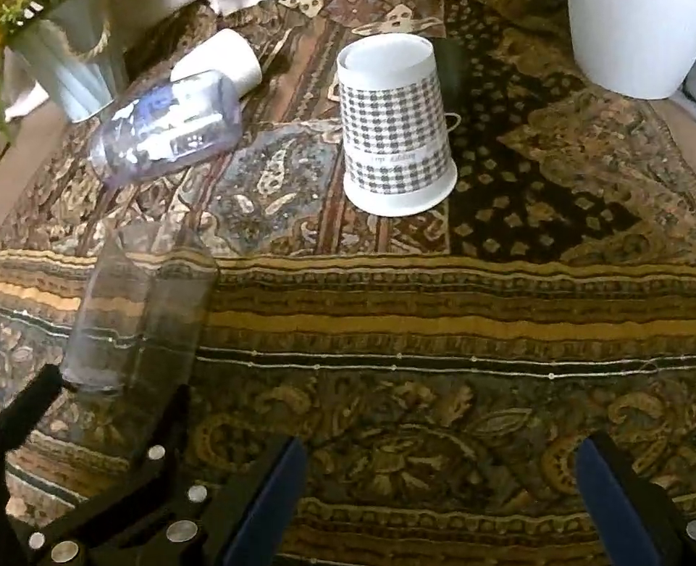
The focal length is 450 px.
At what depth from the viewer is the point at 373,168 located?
238 mm

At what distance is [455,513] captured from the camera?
158 mm

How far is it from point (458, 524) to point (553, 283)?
12.7 centimetres

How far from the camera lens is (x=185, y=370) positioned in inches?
8.85

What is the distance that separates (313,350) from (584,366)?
0.129m

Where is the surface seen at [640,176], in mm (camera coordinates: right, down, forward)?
(186, -74, 238)

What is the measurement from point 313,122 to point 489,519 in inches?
11.57

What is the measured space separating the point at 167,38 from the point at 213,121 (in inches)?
13.26

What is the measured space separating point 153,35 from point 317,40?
0.273 meters

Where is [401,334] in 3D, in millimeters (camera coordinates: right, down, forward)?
(25, 25, 211)

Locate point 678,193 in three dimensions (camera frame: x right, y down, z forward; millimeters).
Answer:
(210, -64, 226)

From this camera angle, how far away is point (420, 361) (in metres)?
0.201

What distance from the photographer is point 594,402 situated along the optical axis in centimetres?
16.9

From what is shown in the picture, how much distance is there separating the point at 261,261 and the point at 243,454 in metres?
0.110

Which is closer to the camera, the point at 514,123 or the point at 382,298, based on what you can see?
the point at 382,298

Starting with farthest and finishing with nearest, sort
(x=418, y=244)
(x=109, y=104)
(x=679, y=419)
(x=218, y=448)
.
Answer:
(x=109, y=104), (x=418, y=244), (x=218, y=448), (x=679, y=419)

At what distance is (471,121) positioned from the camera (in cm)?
29.6

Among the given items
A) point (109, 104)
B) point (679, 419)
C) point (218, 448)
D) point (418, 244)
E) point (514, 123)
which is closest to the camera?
point (679, 419)

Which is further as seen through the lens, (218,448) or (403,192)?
(403,192)

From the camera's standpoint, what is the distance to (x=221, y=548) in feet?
0.219

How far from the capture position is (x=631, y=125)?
0.270 metres

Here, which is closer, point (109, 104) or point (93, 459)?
point (93, 459)

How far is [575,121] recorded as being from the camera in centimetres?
27.8
